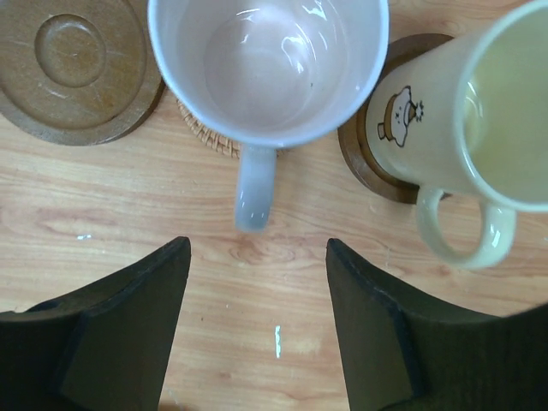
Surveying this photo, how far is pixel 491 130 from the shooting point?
0.620 feet

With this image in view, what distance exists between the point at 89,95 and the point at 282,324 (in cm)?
20.1

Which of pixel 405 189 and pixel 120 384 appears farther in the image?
pixel 405 189

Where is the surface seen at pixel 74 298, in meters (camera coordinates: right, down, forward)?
(-0.048, 0.023, 0.080)

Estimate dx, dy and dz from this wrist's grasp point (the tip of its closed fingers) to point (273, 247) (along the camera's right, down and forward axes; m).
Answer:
(0.008, 0.011, 0.086)

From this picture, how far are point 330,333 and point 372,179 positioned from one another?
120 mm

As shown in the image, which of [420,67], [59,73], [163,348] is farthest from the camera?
[59,73]

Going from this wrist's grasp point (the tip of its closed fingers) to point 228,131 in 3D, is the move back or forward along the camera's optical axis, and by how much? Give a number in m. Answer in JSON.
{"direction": "back", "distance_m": 0.026}

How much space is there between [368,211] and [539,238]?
0.14 meters

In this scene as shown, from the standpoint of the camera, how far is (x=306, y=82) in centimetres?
20.6

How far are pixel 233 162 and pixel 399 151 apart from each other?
104 mm

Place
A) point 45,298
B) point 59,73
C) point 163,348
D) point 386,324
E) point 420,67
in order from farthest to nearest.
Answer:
point 45,298
point 59,73
point 420,67
point 163,348
point 386,324

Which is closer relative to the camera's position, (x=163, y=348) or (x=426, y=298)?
(x=426, y=298)

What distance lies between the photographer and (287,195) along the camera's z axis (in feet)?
0.75

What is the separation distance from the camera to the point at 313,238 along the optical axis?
23.6 centimetres

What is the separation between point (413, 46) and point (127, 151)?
19.6 centimetres

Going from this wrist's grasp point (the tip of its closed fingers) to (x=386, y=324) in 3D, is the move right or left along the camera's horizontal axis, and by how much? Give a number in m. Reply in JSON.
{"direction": "right", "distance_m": 0.032}

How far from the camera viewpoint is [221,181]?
22.4 centimetres

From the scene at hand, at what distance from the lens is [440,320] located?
61 mm

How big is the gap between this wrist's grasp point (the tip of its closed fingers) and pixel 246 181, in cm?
3.1

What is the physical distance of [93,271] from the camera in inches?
8.95

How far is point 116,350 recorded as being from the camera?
0.259 ft

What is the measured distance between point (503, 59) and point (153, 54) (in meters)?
0.19

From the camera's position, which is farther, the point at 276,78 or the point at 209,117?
the point at 276,78

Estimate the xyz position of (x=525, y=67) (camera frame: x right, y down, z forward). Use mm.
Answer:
(120, -64, 156)

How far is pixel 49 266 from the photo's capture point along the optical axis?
22.4 cm

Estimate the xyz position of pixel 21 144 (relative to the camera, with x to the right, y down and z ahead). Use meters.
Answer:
(-0.158, -0.037, 0.209)
